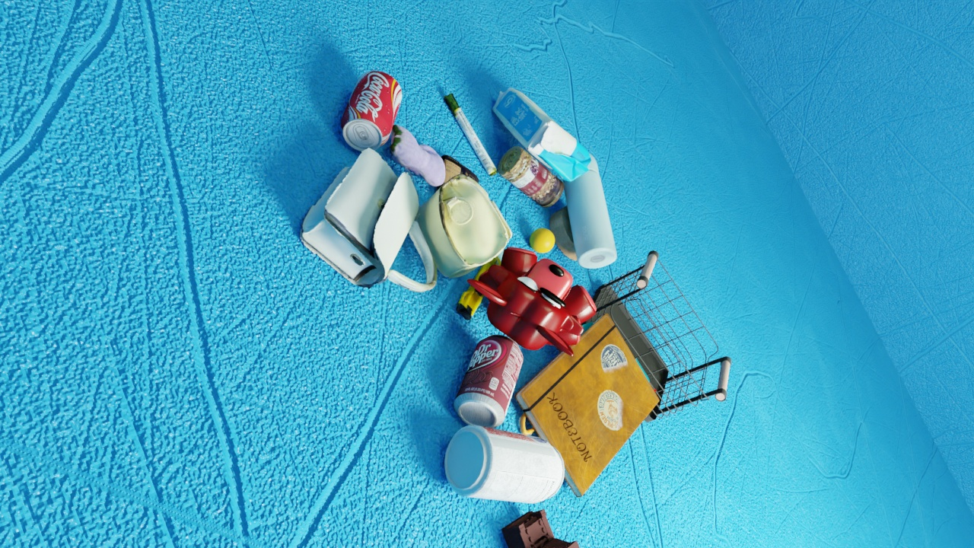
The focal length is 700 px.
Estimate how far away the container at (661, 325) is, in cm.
115.1
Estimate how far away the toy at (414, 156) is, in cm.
97.2
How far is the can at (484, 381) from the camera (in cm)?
86.6
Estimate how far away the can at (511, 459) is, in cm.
81.3
